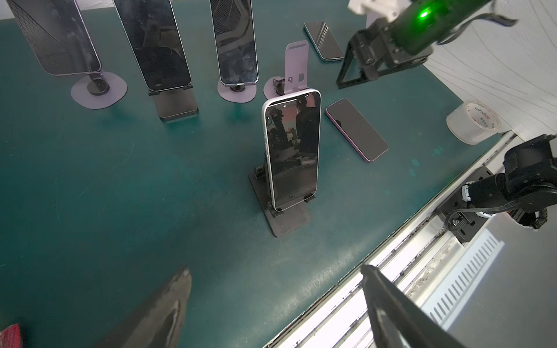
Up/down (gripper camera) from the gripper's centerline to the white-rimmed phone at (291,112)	up
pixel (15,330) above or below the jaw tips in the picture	below
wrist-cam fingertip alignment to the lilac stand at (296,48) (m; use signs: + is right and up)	[0.045, 0.108]
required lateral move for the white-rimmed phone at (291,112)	right
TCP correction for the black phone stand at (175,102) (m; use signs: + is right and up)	[-0.186, 0.023]
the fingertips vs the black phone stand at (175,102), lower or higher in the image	lower
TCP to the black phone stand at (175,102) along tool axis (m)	0.327
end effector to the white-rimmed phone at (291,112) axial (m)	0.149
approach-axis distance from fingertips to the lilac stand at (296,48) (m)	0.347
